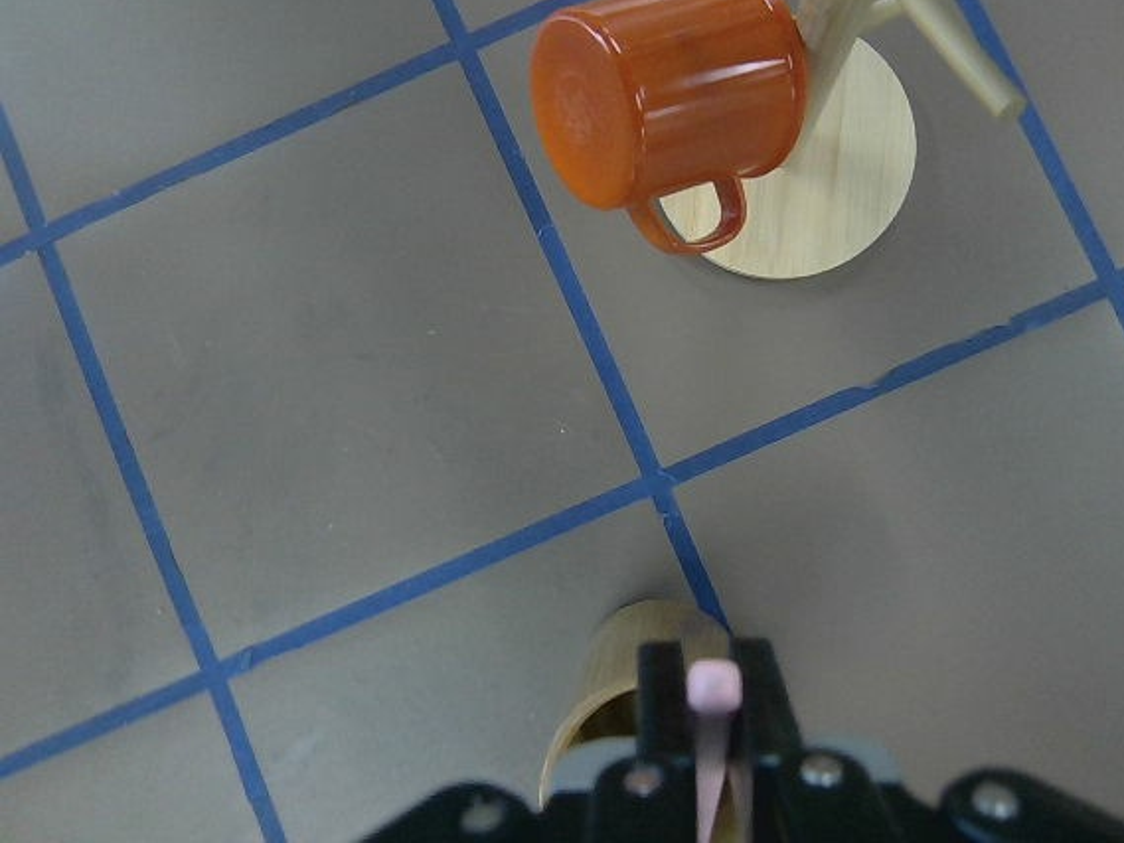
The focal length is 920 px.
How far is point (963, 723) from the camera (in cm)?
43.4
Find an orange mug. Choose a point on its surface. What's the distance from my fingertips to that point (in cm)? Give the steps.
Where the fingertips would meet: at (703, 699), depth ≈ 16.0 cm
Orange mug: at (668, 87), depth ≈ 28.5 cm
Ahead = object depth - fingertip depth = 28.5 - 16.0 = 12.5 cm
Right of the fingertips ≈ -0.2 cm
Down from the fingertips ≈ -14.5 cm
Total distance = √(ahead² + right² + down²) = √(12.5² + (-0.2)² + (-14.5)²) = 19.1 cm
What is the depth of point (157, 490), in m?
0.459
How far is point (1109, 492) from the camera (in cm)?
43.7
